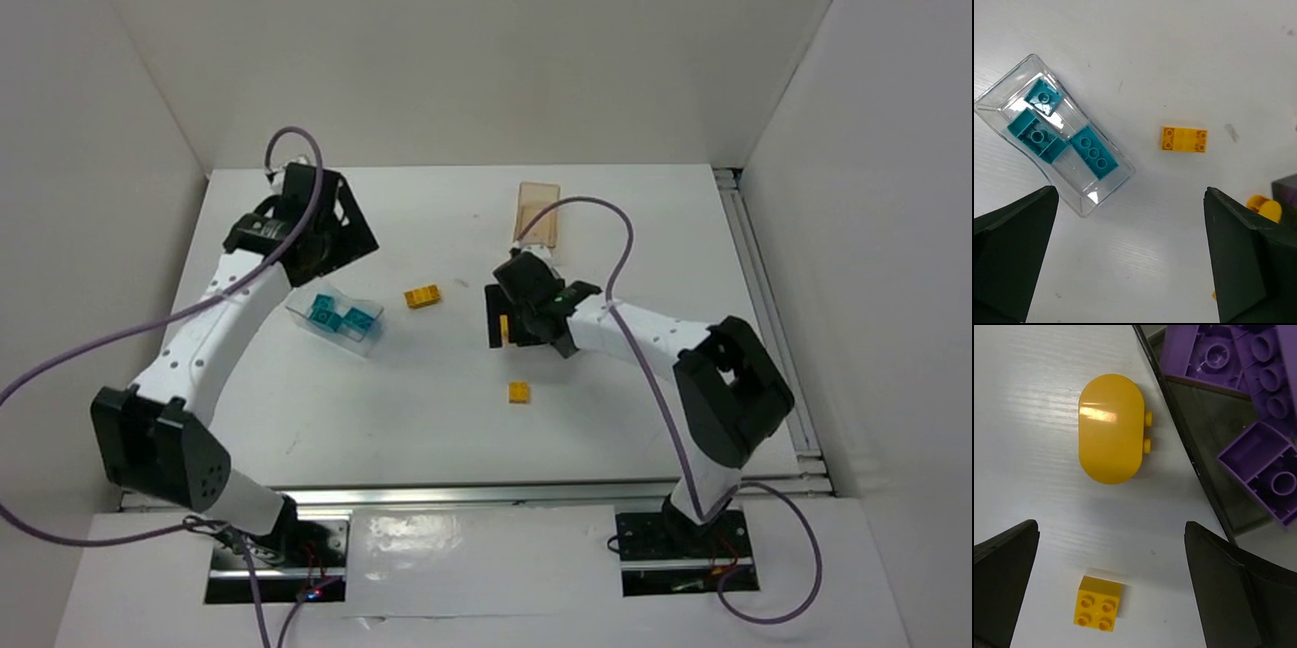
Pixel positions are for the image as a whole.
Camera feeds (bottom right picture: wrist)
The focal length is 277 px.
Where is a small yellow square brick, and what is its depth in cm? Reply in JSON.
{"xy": [1098, 602], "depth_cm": 20.4}
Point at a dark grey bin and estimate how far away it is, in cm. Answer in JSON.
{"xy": [1208, 417], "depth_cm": 18.2}
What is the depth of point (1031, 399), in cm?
18.9
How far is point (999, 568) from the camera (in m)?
0.10
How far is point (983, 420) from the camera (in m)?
0.20
